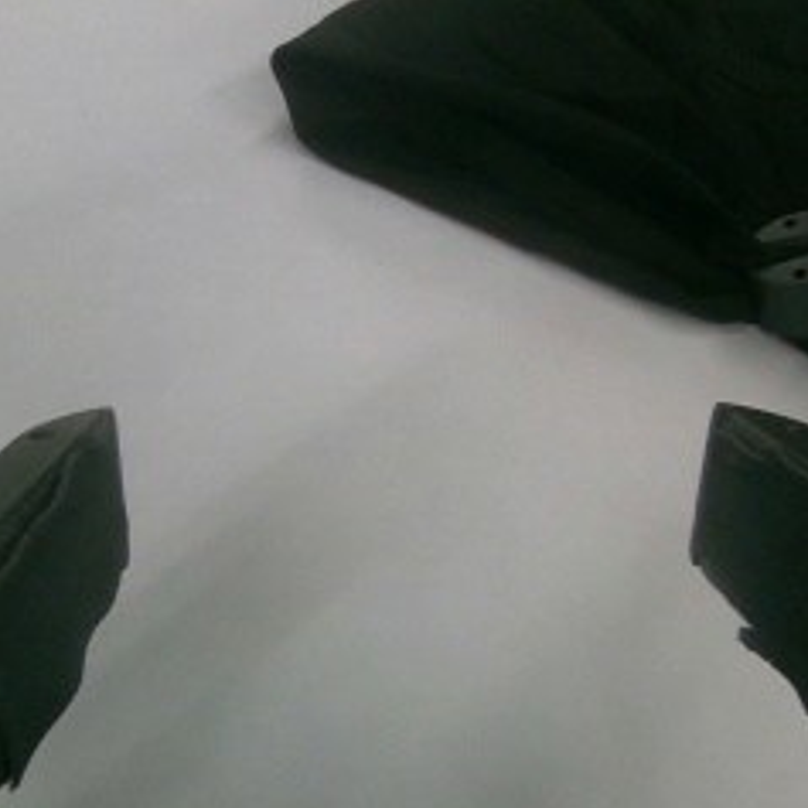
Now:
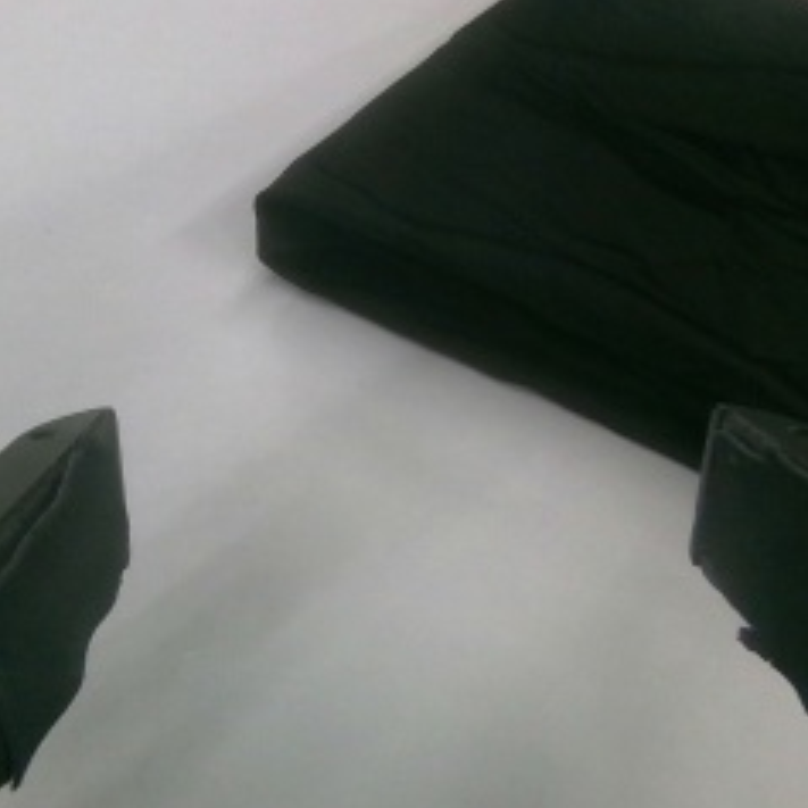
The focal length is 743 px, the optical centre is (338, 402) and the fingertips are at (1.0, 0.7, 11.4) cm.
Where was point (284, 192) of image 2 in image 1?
[307, 47]
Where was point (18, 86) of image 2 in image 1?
out of view
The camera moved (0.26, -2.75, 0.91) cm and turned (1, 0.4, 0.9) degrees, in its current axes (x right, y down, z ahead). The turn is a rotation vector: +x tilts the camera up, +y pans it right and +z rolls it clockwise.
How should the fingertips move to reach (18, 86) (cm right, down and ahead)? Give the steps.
In image 1: out of view, so can't triangulate
Depth by eye ≈ 19.4 cm
Right of the camera = (x - centre x) · depth / focal length = (18 - 338) · 19.4 / 743 = -8.4 cm
Down from the camera = (y - centre y) · depth / focal length = (86 - 402) · 19.4 / 743 = -8.3 cm
Offset = (right, down, depth) - fingertips = (-8.4, -8.3, 19.4) - (1.0, 0.7, 11.4) = (-9.4, -9.0, 8.0) cm
Between the fingers? no
